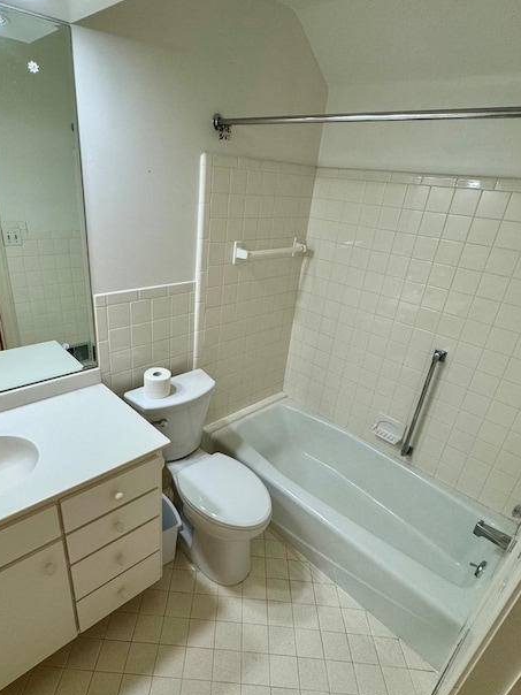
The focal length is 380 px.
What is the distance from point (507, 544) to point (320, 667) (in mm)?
877

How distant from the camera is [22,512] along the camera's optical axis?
894mm

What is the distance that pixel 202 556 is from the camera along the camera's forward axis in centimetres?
162

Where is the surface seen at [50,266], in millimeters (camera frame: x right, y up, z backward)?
(-782, 295, -1355)

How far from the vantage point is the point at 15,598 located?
0.96 m

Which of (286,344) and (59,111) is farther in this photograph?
(286,344)

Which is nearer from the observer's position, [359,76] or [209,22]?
[209,22]

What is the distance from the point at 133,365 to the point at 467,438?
1.55 metres

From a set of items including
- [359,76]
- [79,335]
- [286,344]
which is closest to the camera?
[79,335]

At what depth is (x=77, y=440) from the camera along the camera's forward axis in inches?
45.5

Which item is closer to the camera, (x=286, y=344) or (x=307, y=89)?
(x=307, y=89)

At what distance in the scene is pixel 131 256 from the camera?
1.46 metres

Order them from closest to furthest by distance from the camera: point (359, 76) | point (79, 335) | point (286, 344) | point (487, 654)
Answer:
point (487, 654), point (79, 335), point (359, 76), point (286, 344)

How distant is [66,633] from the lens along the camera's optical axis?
3.71 feet

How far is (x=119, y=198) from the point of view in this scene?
1359 mm

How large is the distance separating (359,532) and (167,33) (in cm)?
198

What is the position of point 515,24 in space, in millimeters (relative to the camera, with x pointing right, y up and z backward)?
(809, 1033, -1355)

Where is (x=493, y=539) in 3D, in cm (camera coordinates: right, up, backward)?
(94, -79, -162)

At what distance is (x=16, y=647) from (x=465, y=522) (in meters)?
1.80

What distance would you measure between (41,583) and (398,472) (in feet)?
5.45

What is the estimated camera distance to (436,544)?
187 cm

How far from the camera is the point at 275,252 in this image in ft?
6.29

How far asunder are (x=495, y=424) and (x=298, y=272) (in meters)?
1.21
